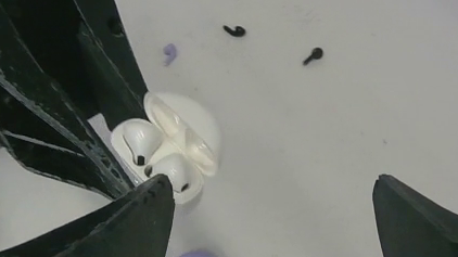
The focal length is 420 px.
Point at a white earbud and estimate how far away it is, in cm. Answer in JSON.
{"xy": [142, 136], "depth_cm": 17.9}
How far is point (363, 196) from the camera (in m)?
0.451
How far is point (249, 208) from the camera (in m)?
0.439
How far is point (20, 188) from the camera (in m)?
0.444
